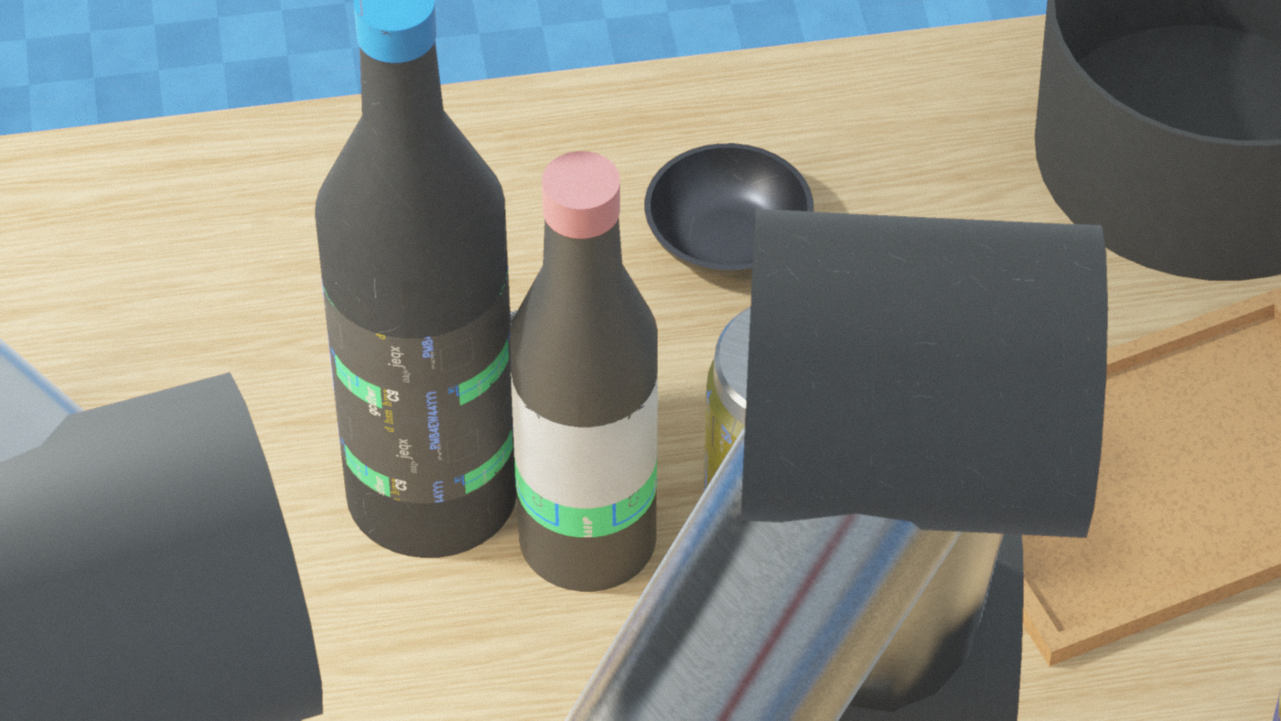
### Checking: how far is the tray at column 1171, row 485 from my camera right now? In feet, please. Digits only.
4.9

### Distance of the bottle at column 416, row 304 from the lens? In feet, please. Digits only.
4.4

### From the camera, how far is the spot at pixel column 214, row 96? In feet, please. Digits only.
8.8

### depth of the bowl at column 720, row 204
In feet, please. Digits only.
5.3

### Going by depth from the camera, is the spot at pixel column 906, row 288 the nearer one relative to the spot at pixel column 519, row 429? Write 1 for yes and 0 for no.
1

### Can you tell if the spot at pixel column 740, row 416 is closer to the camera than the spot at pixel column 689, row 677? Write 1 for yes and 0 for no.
0

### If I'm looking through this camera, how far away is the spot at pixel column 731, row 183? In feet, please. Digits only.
5.3

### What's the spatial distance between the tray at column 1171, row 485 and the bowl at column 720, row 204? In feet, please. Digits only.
0.8

